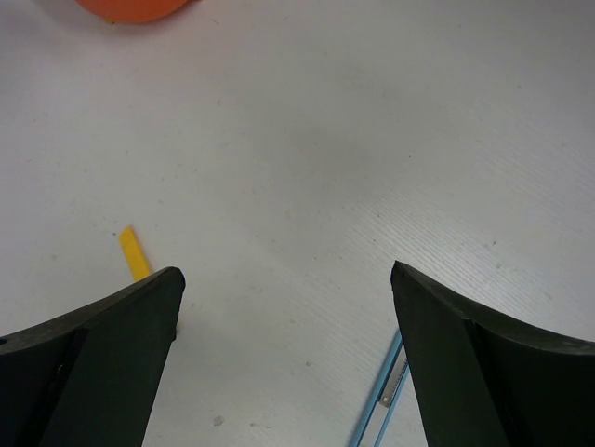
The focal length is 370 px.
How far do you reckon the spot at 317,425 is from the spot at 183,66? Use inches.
Roughly 12.9 in in a straight line.
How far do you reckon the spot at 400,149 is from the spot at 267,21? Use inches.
Roughly 6.8 in in a straight line.
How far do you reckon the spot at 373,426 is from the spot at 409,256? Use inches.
Roughly 5.2 in in a straight line.
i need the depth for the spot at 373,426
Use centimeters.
I'd estimate 27.4 cm.
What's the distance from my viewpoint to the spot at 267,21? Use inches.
It's about 13.4 in away.
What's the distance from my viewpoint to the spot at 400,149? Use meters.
Approximately 0.312 m.
